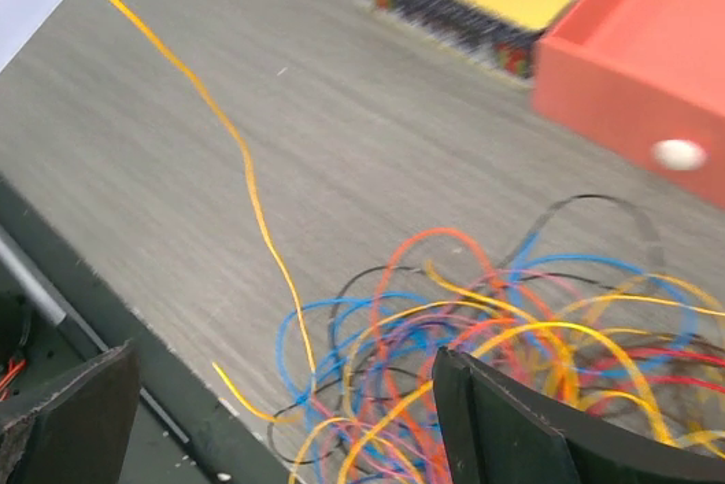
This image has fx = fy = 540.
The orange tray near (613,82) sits 25.3 cm from the gripper's fingertips.
